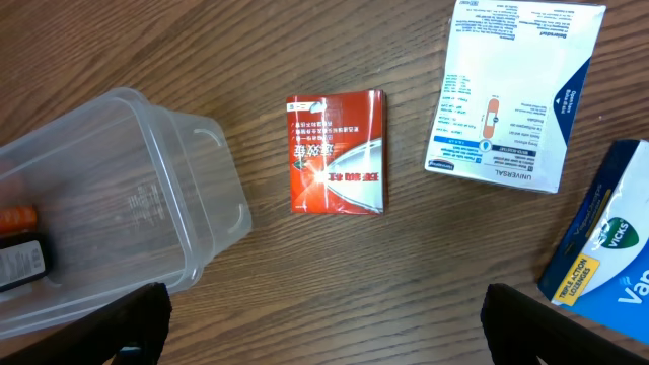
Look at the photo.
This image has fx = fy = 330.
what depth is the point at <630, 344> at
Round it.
approx. 22 centimeters

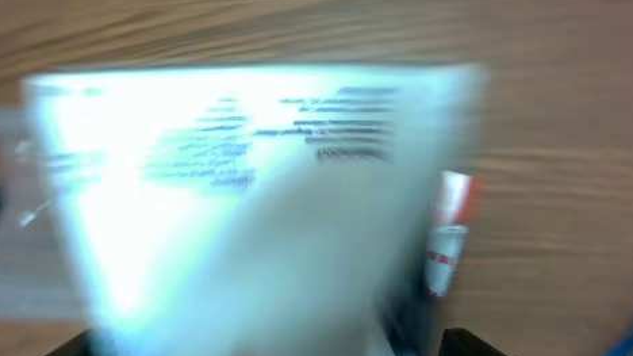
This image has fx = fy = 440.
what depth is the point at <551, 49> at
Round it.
approx. 33 centimeters

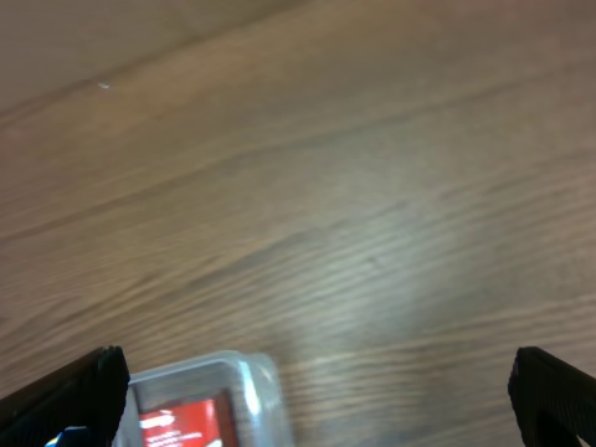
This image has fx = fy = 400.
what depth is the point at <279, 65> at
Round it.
approx. 44 centimeters

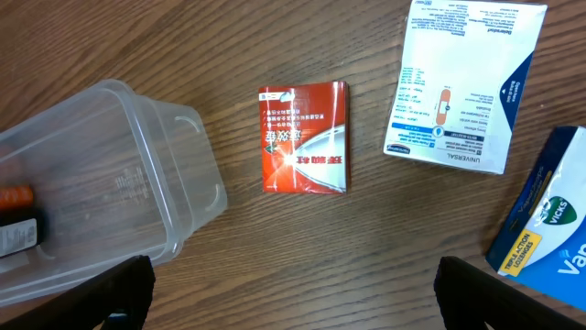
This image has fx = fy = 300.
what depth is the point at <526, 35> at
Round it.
approx. 19 centimeters

